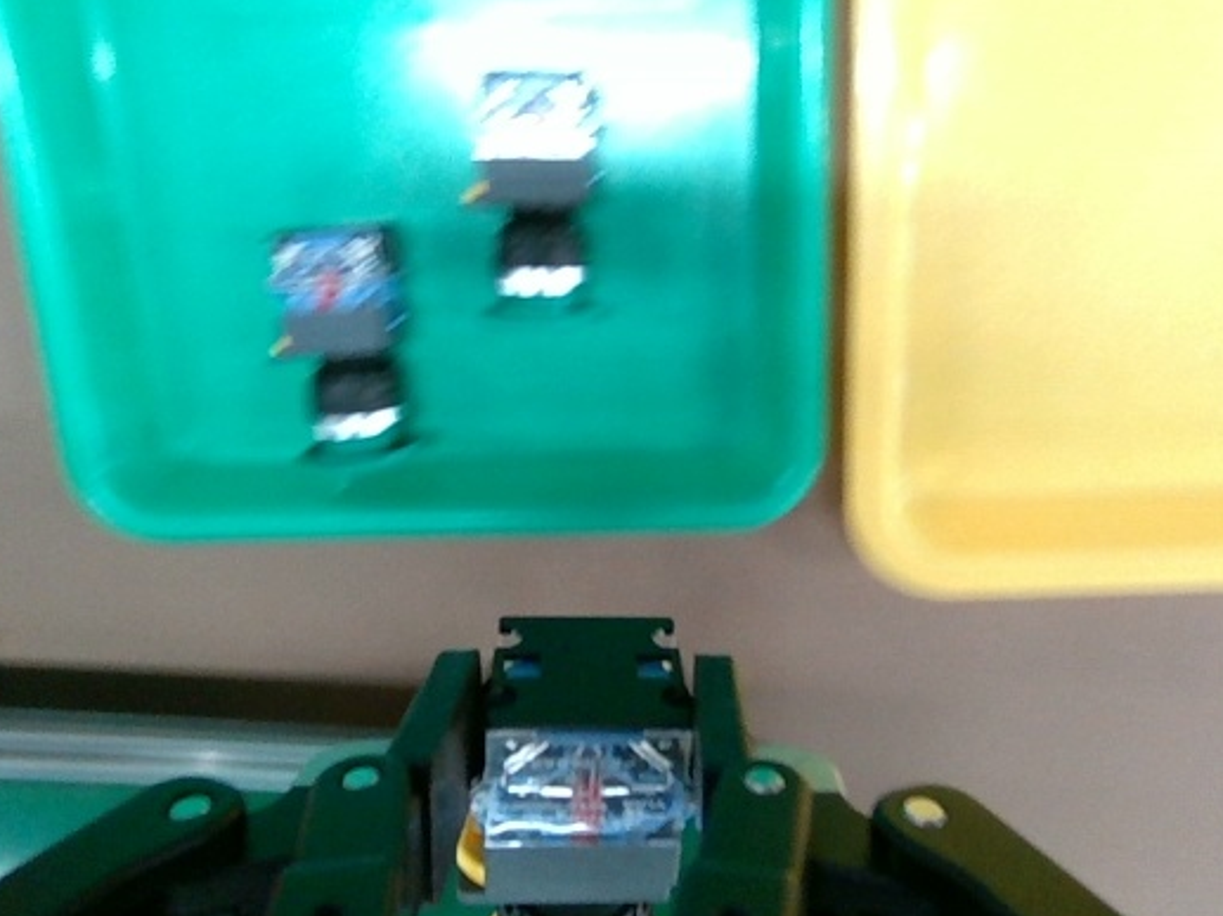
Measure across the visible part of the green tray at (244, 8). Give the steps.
Actual span ≈ 25.0 cm
Edges: (8, 171), (824, 171)
Span in the image = 824 - 8 = 816 px
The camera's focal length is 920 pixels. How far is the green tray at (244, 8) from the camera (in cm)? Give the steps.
Depth = focal length · actual span / span in the image = 920 · 25.0 / 816 = 28.2 cm
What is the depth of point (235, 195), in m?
0.302
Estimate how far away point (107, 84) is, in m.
0.292
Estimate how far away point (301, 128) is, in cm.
29.6
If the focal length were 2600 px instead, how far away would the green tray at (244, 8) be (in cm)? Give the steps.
Depth = focal length · actual span / span in the image = 2600 · 25.0 / 816 = 79.7 cm
